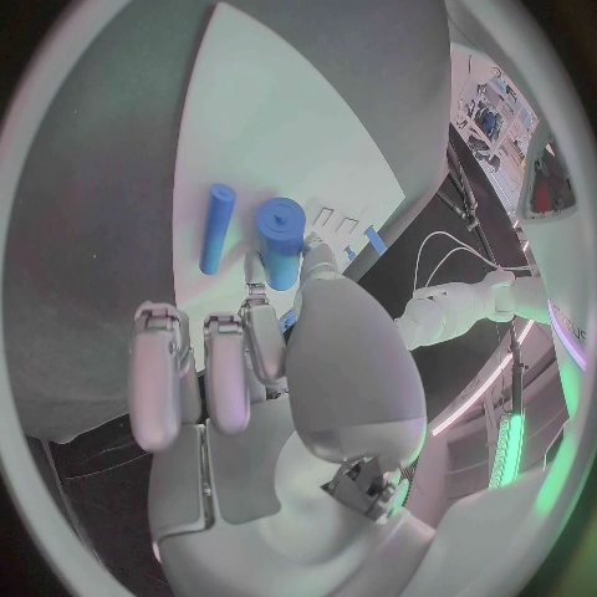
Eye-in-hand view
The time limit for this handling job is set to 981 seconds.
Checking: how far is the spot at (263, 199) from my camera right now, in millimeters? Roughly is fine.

About 108 mm.

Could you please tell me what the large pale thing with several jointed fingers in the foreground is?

It is a robotic hand.

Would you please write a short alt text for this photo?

A wrist-camera view of a robotic hand reaching towards blue cylinders on a white surface.

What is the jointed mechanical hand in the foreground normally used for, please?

Gripping and handling objects

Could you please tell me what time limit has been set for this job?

The time limit is set to 981 seconds.

